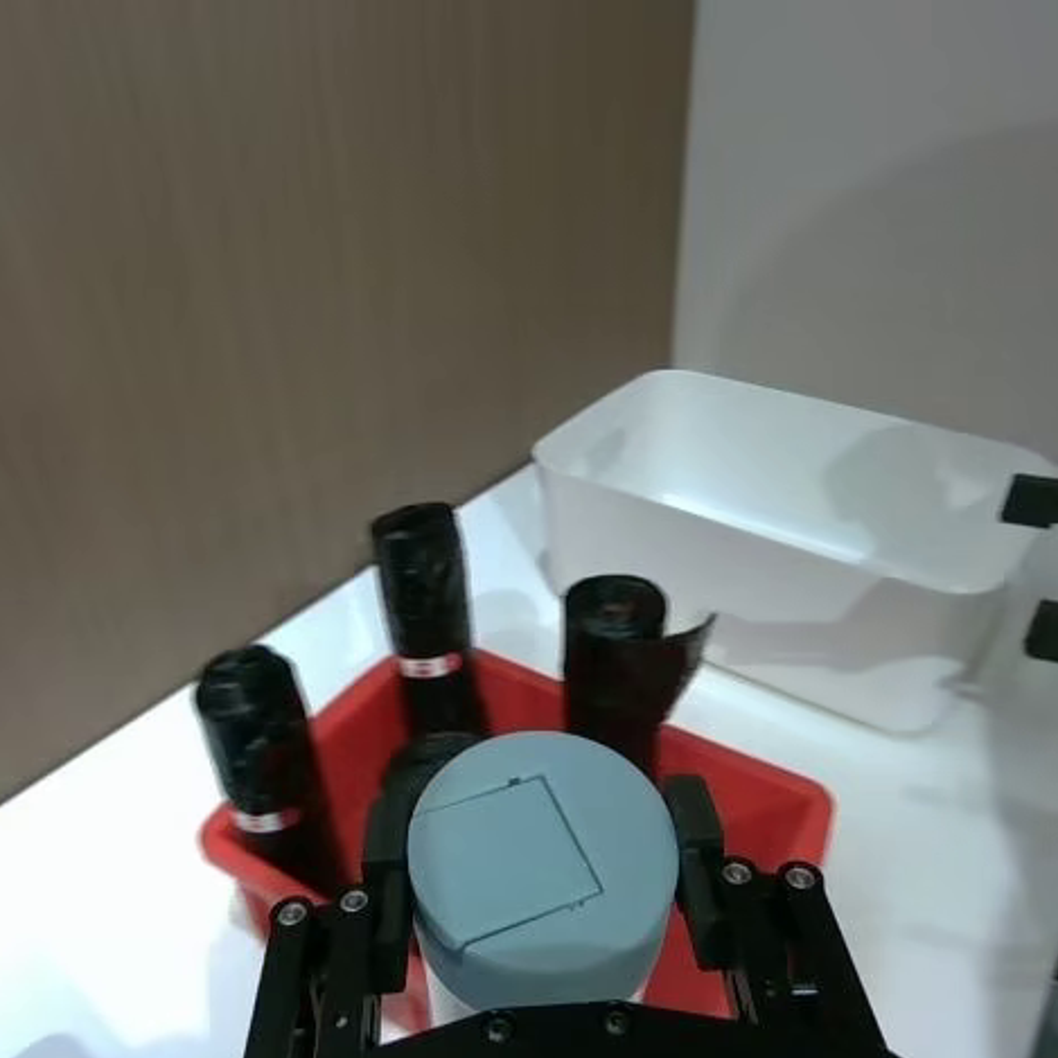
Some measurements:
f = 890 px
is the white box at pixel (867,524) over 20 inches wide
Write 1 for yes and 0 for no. 0
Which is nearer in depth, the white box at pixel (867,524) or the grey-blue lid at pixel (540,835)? the grey-blue lid
